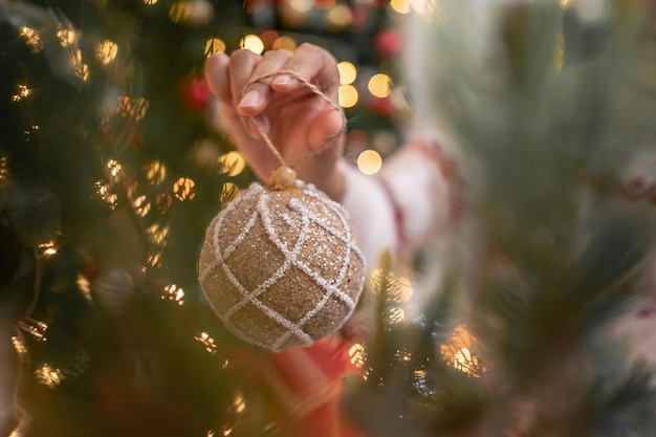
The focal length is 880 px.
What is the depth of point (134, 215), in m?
0.441
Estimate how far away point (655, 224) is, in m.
0.410
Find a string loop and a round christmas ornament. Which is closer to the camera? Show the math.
String loop: at (315, 92), depth ≈ 46.0 cm
Round christmas ornament: at (281, 263), depth ≈ 40.6 cm
Comparison: 40.6 < 46.0
Closer to the camera: round christmas ornament
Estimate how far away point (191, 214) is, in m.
0.464
